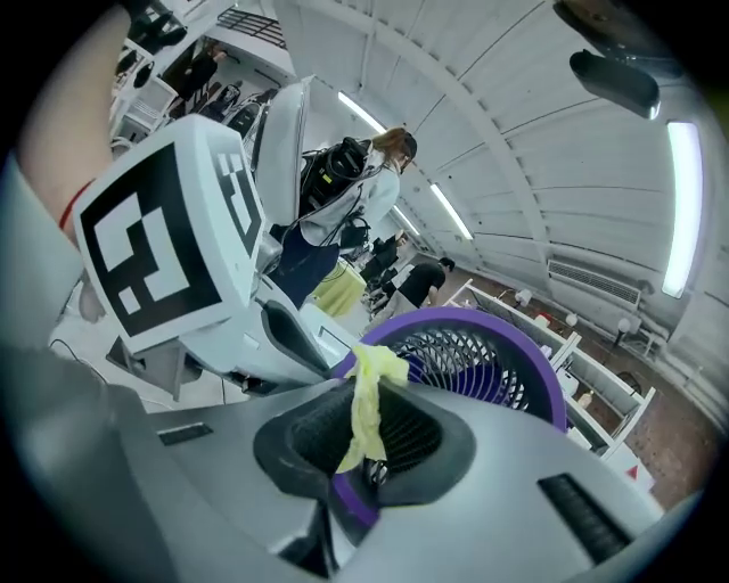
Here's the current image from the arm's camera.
### In this picture, how far from the camera is the surface at (491,248)?
A: 3.09 metres
B: 6.73 metres
A: 3.09 metres

### Which is nearest the camera out of the surface at (429,144) and the surface at (468,257)?
A: the surface at (468,257)
B: the surface at (429,144)
B: the surface at (429,144)

### Does the surface at (465,223) lie beyond 2 metres of the camera?
A: Yes
B: No
A: Yes

### From the camera, how far is the surface at (459,197)?
A: 4.52 metres
B: 2.73 metres
B: 2.73 metres

### How far does the camera sit from the surface at (519,247)?
A: 2.29 metres
B: 4.61 metres
A: 2.29 metres

